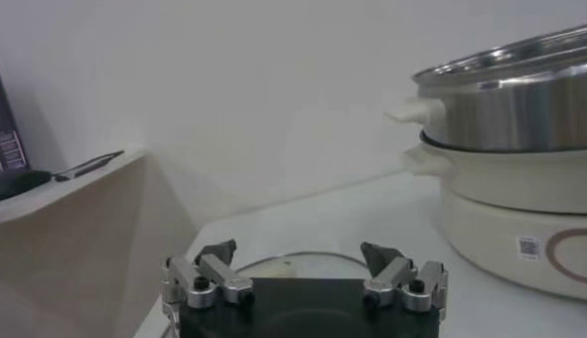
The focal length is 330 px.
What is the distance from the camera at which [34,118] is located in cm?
73.5

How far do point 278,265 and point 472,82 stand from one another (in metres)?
0.362

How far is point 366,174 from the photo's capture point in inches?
28.86

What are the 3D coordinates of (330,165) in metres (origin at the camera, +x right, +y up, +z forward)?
(0.082, 0.008, 0.732)

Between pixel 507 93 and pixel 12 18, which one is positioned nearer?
pixel 507 93

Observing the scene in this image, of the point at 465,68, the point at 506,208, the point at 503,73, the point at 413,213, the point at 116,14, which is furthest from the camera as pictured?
the point at 116,14

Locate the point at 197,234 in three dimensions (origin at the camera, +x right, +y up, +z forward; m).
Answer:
(-0.234, -0.157, 0.788)

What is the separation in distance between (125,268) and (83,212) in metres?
0.174

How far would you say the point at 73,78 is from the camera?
2.320 ft

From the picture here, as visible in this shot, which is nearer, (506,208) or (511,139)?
(511,139)

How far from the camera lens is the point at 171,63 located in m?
0.690

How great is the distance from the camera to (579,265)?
0.915ft

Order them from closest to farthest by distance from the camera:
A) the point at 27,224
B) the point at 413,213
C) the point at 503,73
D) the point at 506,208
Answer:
the point at 503,73 → the point at 506,208 → the point at 413,213 → the point at 27,224

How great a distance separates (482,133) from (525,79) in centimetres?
5.7

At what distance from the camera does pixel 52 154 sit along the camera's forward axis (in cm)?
75.3

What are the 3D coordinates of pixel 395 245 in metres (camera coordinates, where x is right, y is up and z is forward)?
(0.147, -0.109, 0.472)

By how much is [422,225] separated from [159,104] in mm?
582

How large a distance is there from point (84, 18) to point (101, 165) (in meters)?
0.343

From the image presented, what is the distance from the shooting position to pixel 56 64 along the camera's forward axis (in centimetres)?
70.2

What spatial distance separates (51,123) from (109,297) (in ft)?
1.508

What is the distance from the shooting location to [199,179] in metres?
0.752

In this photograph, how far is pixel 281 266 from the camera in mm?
500

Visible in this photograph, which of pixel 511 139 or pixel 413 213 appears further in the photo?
pixel 413 213
